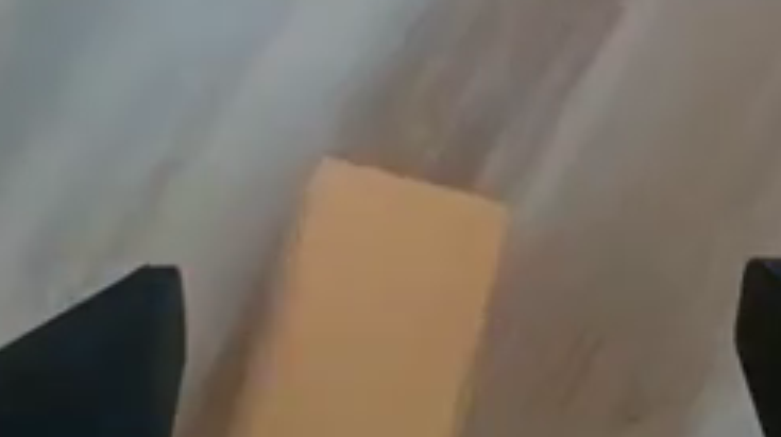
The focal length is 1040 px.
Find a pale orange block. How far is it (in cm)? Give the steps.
Location: (361, 381)
Endpoints: (253, 357), (461, 407)
Span in the image = sqrt((461 - 253)^2 + (407 - 357)^2) = 214 px
Actual span: about 3.2 cm
Depth = focal length * actual span / span in the image = 1040 * 3.2 / 214 = 15.6 cm
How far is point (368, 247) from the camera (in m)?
0.158
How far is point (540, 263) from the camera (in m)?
0.167
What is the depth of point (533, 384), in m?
0.166
